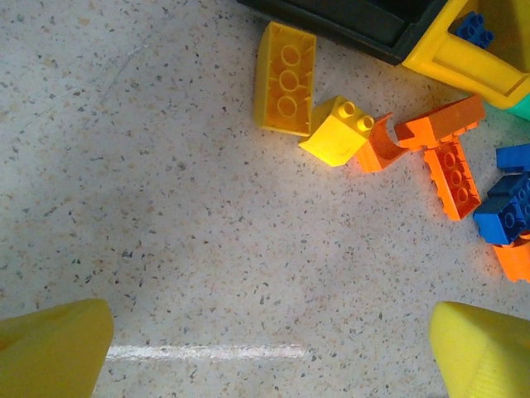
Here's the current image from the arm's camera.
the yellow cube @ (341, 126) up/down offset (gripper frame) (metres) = 0.022 up
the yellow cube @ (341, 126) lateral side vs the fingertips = right
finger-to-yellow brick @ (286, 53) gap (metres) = 0.160
